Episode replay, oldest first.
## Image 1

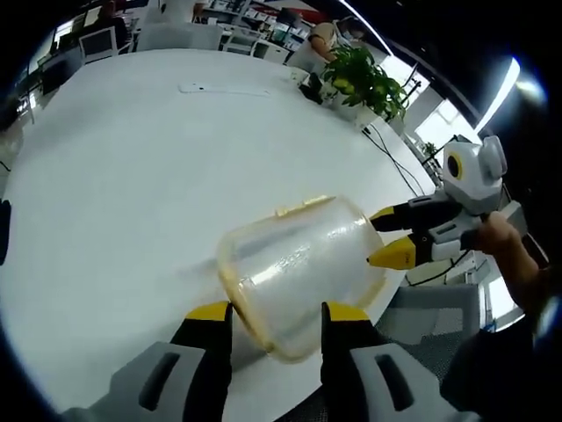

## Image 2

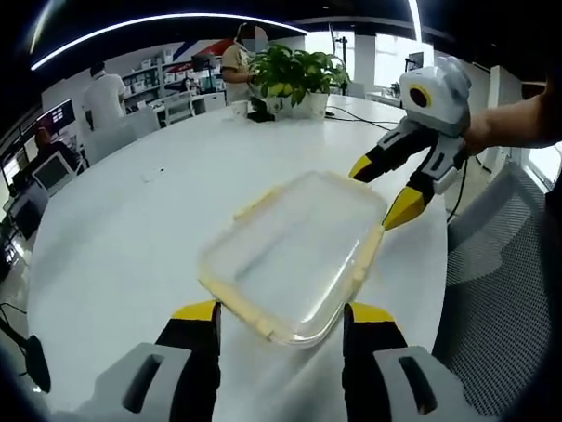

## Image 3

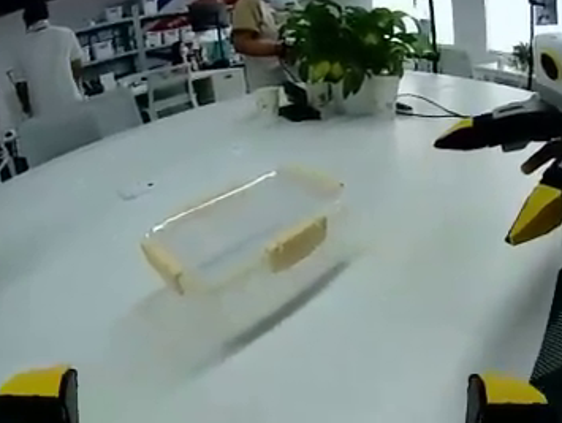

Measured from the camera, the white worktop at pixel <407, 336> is 23 cm away.
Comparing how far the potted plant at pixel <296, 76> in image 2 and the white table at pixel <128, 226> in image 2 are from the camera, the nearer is the white table.
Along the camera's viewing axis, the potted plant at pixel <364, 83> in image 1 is 49 cm out.
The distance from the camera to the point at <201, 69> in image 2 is 310 cm.
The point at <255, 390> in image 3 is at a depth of 21 cm.
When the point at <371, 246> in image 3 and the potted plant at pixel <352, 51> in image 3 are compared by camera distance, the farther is the potted plant at pixel <352, 51> in image 3.
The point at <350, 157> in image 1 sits 46 cm from the camera.
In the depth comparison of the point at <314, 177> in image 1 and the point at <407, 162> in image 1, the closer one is the point at <314, 177> in image 1.
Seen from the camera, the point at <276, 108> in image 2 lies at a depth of 75 cm.
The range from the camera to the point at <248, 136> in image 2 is 55 cm.
